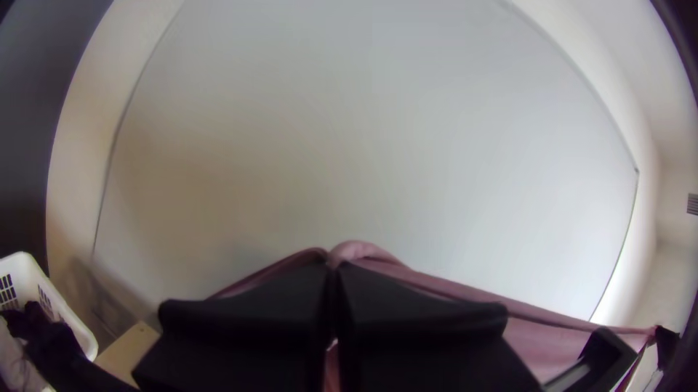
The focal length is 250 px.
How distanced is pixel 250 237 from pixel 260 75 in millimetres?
366

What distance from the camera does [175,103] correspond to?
20.20 inches

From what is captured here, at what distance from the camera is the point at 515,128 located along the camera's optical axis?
480 millimetres

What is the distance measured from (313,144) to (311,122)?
0.05m

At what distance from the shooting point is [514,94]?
471 mm

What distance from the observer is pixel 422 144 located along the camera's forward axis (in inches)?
19.55

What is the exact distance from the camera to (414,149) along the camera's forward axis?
49.8cm

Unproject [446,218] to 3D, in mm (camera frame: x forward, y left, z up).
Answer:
(508, -252, -40)

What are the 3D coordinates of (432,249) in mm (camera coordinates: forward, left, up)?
(516, -222, -107)

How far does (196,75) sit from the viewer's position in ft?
1.66

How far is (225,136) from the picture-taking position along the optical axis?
0.51 meters

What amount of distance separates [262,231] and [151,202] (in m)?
0.33

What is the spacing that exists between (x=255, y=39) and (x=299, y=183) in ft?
1.22

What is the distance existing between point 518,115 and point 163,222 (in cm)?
93.6

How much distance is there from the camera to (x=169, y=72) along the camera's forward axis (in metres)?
0.51

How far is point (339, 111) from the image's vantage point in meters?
0.50

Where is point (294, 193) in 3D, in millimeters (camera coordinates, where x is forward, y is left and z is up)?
(516, 77, 15)

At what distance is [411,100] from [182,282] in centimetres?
70.3
